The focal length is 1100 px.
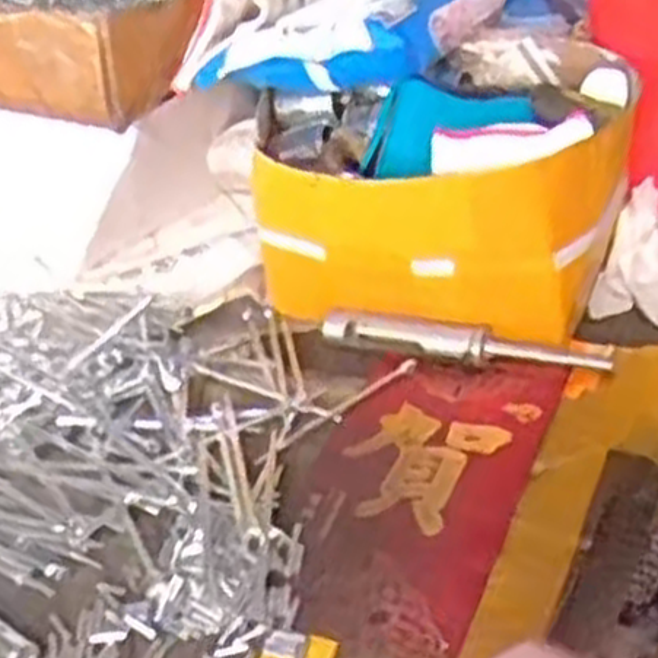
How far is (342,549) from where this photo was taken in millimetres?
426

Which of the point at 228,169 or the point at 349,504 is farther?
the point at 228,169

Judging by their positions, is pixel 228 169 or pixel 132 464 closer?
pixel 132 464

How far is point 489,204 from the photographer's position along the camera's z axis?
0.46 meters

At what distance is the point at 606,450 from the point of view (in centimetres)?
44.4

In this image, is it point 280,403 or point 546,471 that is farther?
point 280,403

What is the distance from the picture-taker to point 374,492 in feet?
1.46

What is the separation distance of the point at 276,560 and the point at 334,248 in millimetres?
147

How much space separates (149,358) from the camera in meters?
0.51

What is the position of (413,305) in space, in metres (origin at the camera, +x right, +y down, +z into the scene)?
(0.039, -0.011, 0.511)

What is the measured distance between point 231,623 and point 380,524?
6.7cm

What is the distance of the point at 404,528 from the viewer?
1.401 ft

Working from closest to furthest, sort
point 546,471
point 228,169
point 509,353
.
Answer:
point 546,471
point 509,353
point 228,169

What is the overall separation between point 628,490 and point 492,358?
8.8 centimetres

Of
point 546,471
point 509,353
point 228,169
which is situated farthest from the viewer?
point 228,169

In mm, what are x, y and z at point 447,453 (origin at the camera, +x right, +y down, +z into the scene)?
(48, 51, 453)

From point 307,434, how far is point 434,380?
63mm

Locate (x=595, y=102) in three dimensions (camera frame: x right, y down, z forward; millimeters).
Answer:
(124, -105, 504)

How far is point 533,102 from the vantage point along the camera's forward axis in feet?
1.64

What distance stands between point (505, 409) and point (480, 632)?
0.11 metres

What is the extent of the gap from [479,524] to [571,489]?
41mm

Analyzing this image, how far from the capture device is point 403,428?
470 millimetres

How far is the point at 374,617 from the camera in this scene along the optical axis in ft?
1.31
